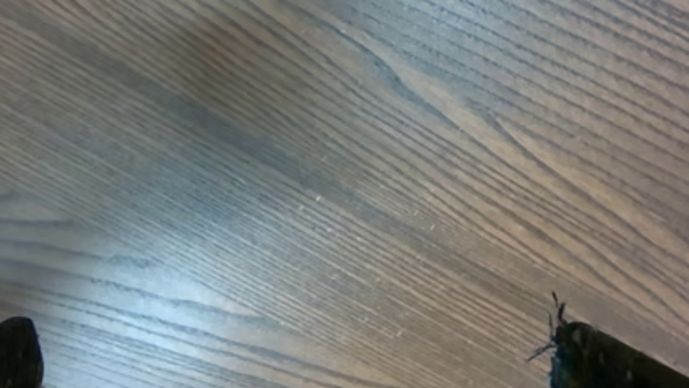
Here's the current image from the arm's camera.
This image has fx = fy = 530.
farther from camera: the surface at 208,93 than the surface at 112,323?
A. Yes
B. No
B
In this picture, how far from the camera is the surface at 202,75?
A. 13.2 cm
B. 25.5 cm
B
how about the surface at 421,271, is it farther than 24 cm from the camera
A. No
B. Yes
B
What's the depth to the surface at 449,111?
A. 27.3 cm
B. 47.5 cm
A
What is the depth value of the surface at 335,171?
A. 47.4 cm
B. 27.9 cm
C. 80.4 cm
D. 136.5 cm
B
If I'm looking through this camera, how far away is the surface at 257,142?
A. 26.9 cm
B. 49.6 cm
A
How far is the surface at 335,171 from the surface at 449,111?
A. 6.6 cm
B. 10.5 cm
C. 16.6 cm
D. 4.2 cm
A
